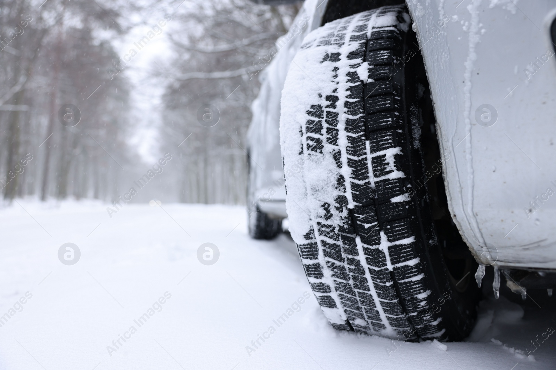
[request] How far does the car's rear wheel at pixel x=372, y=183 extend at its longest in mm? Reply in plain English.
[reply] The actual length of the car's rear wheel at pixel x=372, y=183 is close to 600 mm.
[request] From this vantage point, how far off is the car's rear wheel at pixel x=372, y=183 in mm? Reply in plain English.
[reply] Relative to the camera, the car's rear wheel at pixel x=372, y=183 sits at a depth of 684 mm.
